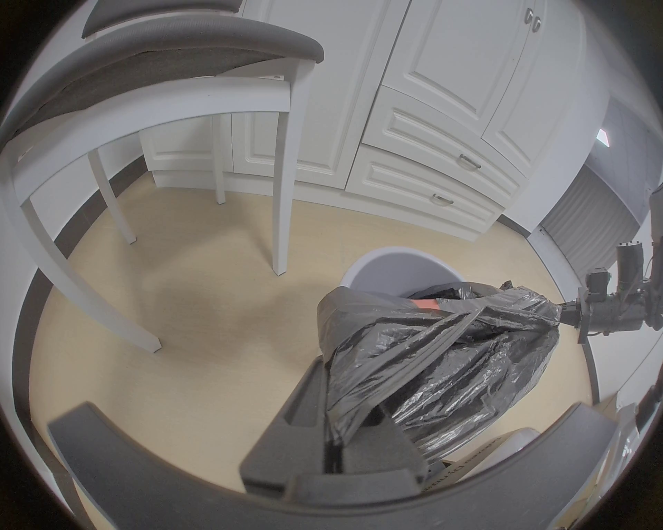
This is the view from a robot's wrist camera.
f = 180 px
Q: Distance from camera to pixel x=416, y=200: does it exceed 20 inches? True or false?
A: true
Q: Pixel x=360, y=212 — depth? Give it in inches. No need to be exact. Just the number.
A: 28
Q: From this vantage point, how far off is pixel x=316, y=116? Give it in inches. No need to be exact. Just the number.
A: 17
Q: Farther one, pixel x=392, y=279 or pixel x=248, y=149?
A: pixel x=248, y=149
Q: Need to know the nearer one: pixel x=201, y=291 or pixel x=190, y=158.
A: pixel x=201, y=291
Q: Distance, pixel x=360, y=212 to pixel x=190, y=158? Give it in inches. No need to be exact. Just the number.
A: 27
